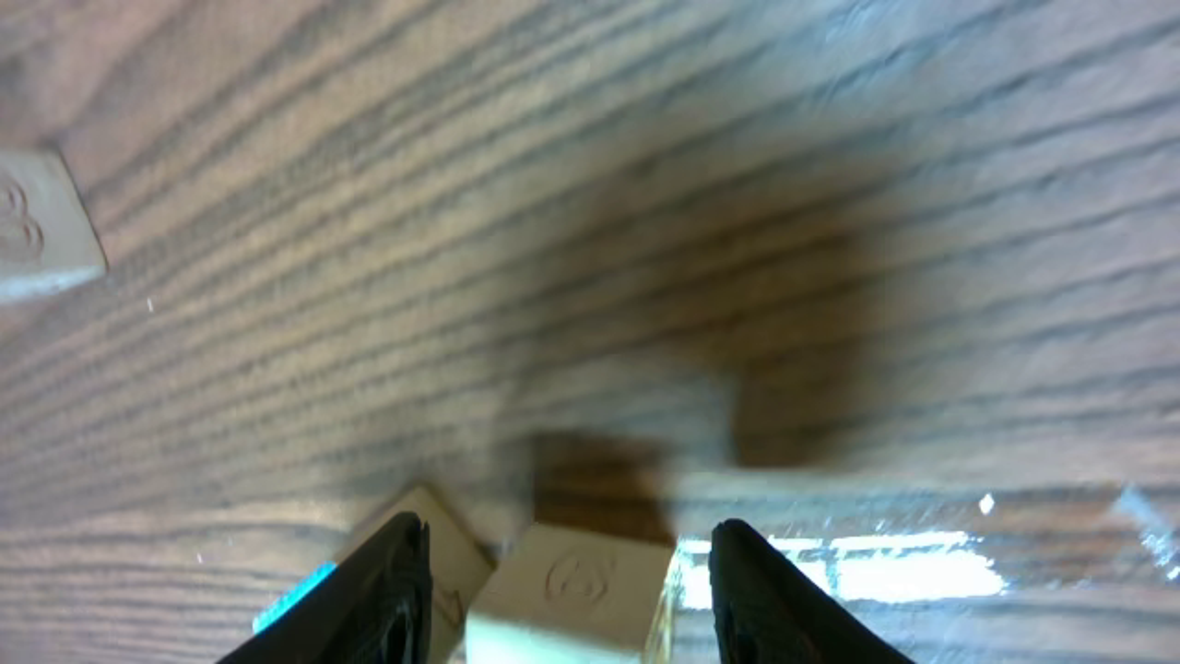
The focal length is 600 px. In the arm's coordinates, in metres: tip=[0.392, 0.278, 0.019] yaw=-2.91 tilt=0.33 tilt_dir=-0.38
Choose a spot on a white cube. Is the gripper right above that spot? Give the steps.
White cube: at (576, 598)
Where the gripper would land: (620, 473)
Error right in the image ≈ -0.003 m
Error up in the image ≈ -0.014 m
Image right, in the arm's axes = (cos(yaw), sin(yaw)) = (cos(-2.91), sin(-2.91)) = (-0.973, -0.230)
Image up, in the arm's axes = (-sin(yaw), cos(yaw)) = (0.230, -0.973)
Move = error right · image right + error up · image up = -0.003 · (-0.973, -0.230) + (-0.014) · (0.230, -0.973) = (0.000, 0.014) m
New position = tip + move = (0.392, 0.278) + (0.000, 0.014) = (0.392, 0.292) m
Distance to move = √(0.000² + 0.014²) = 0.014 m
Lined up (within 0.02 m)? 0.014 < 0.02, so yes
